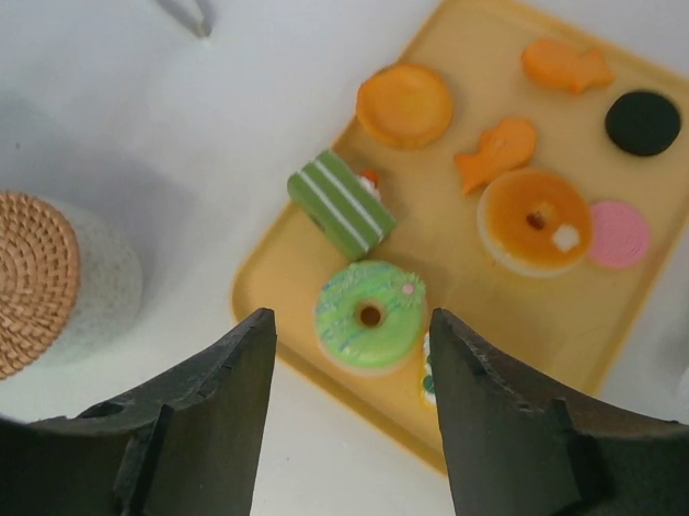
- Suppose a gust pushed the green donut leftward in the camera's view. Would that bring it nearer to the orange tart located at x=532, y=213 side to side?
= no
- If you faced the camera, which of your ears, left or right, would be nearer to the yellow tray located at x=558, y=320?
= left
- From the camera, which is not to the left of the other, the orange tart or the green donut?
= the orange tart
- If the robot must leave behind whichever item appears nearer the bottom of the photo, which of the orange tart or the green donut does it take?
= the orange tart
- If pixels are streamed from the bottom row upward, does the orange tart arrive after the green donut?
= yes
